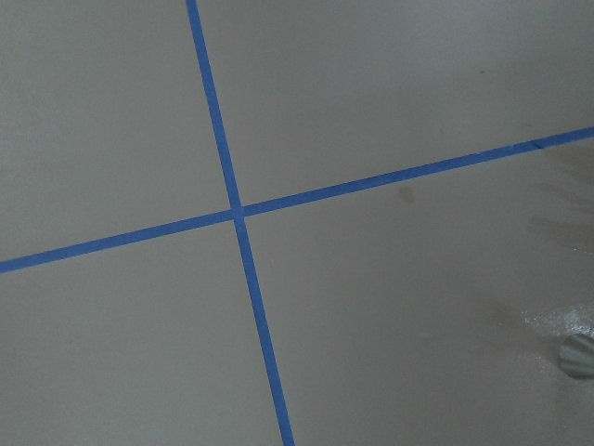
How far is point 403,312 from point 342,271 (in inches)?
2.69

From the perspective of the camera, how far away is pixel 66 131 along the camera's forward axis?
15.84 inches

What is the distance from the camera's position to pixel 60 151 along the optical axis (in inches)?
15.79

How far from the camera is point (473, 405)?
15.63 inches

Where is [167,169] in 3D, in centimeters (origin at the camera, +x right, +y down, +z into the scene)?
(-12.1, -5.2, 40.3)

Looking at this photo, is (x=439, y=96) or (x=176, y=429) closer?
(x=176, y=429)

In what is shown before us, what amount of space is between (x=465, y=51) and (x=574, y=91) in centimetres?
11.4

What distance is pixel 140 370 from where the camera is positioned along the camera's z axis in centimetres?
39.0

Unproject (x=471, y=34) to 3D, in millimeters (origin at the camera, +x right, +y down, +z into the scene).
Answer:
(169, -186, 419)

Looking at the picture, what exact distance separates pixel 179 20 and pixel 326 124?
172mm

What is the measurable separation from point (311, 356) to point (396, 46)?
304 millimetres

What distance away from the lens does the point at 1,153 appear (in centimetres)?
39.9

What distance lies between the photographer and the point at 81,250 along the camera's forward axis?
39.5 cm

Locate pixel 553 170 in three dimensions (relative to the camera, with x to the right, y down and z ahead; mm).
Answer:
(245, -53, 413)

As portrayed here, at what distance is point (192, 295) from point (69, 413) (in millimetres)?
151

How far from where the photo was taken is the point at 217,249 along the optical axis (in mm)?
399

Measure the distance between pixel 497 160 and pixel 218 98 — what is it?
271 millimetres

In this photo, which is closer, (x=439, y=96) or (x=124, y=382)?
(x=124, y=382)

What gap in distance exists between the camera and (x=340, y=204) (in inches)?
15.96

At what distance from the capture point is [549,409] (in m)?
0.398
